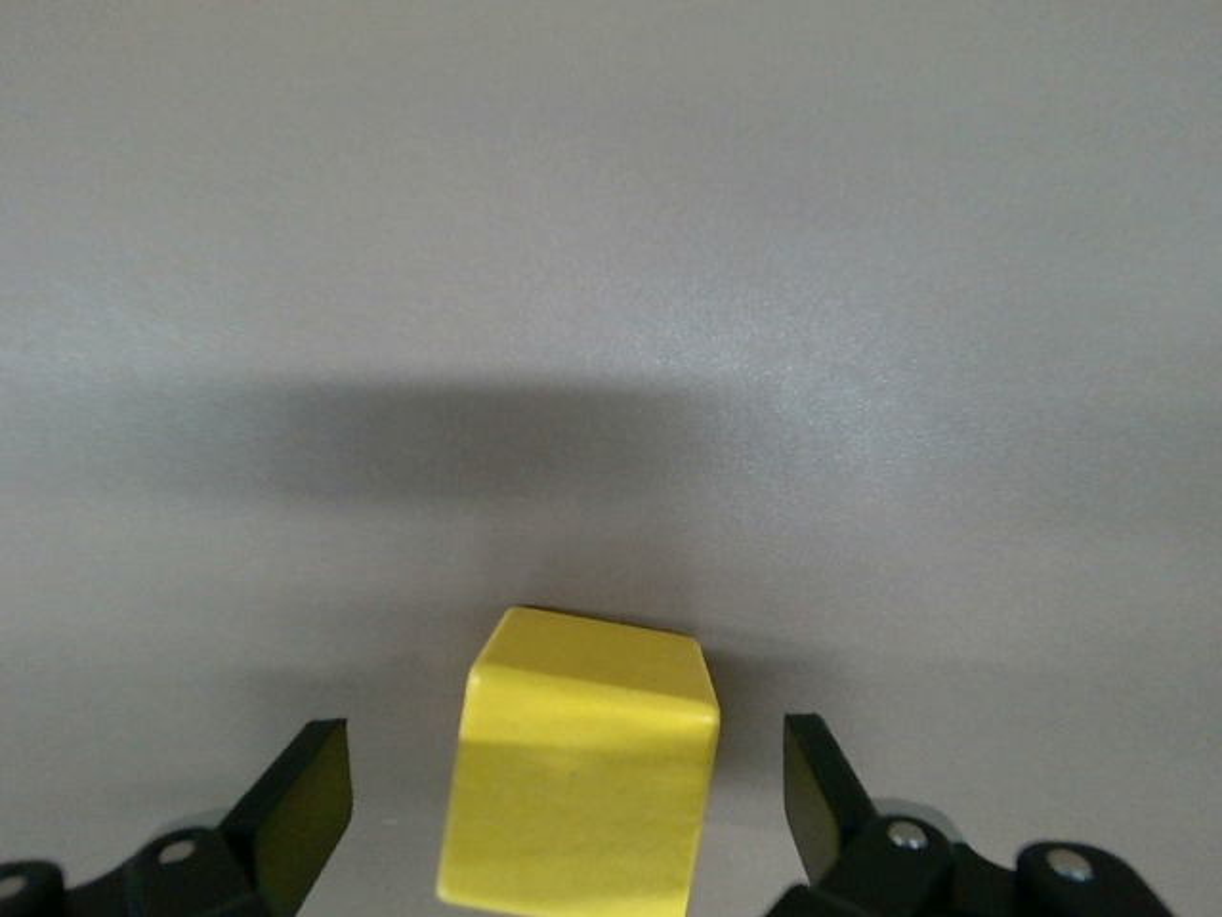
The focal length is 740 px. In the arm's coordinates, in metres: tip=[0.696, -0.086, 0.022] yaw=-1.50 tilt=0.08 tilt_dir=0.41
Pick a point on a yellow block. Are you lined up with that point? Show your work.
Yellow block: pixel (583, 788)
Spot straight below the gripper: (567, 730)
Offset right in the image ≈ 0.005 m
Offset up in the image ≈ -0.004 m
Image right, in the arm's axes = (cos(yaw), sin(yaw)) = (cos(-1.50), sin(-1.50)) = (0.071, -0.997)
Image up, in the arm's axes = (-sin(yaw), cos(yaw)) = (0.997, 0.071)
Move = offset right · image right + offset up · image up = 0.005 · (0.071, -0.997) + (-0.004) · (0.997, 0.071) = (-0.004, -0.005) m
Target = tip + move = (0.696, -0.086) + (-0.004, -0.005) = (0.692, -0.091) m
Length of the move = √((-0.004)² + (-0.005)²) = 0.006 m
Lined up (within 0.02 m)? 0.006 < 0.02, so yes
